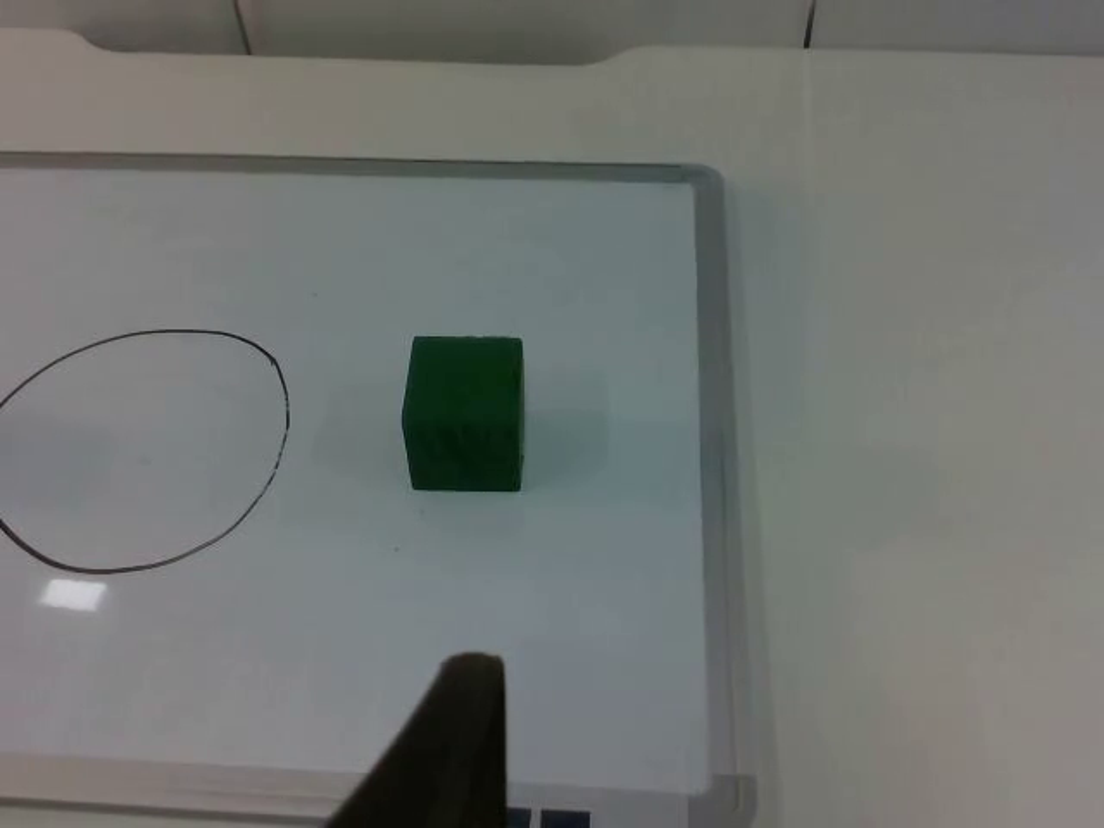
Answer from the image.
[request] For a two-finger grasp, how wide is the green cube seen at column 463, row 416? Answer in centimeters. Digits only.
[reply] 5.0
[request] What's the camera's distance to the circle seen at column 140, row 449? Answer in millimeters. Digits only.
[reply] 497
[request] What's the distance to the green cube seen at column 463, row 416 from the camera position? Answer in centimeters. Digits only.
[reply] 43.4
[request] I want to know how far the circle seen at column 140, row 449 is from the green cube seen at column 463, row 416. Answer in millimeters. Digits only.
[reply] 169
